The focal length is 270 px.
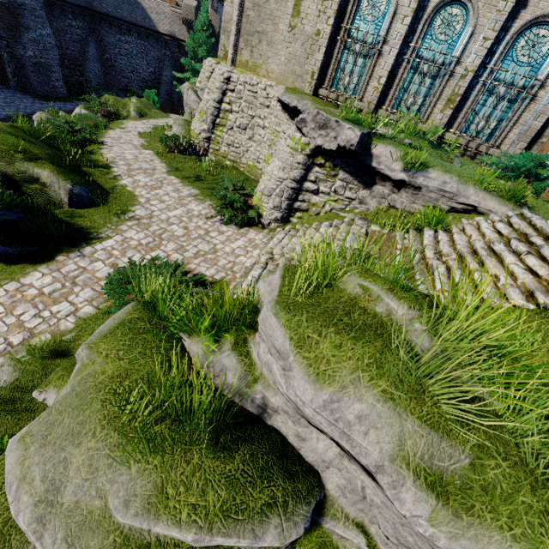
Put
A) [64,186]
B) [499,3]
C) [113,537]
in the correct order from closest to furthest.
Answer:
1. [113,537]
2. [64,186]
3. [499,3]

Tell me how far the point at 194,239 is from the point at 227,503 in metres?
7.73

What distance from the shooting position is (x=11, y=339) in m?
5.46

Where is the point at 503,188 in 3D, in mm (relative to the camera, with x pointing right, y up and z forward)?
(6936, 2616, 8328)

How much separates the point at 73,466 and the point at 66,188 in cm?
890

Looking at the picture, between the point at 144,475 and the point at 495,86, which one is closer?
the point at 144,475

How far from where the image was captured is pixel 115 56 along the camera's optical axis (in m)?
32.2

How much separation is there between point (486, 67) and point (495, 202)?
6268 millimetres

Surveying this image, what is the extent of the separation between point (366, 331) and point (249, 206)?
8.65 meters

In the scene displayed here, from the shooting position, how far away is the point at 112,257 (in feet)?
25.3

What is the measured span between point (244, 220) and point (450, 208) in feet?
22.6

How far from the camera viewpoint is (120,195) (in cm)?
1020

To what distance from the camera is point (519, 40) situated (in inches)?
386

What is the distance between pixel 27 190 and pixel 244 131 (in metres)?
10.3

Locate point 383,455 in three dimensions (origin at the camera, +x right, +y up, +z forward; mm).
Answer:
(932, -1539, 2340)

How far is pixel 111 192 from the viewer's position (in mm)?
10172

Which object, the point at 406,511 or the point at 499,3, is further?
the point at 499,3

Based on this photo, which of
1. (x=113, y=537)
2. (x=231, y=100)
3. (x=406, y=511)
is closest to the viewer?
(x=406, y=511)

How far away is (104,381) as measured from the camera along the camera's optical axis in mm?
3188

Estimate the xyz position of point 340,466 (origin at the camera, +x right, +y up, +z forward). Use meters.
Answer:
(0.73, -2.12, 3.03)

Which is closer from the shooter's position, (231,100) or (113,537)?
(113,537)

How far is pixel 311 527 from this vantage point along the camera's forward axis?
10.1 ft

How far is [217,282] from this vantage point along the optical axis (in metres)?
7.46
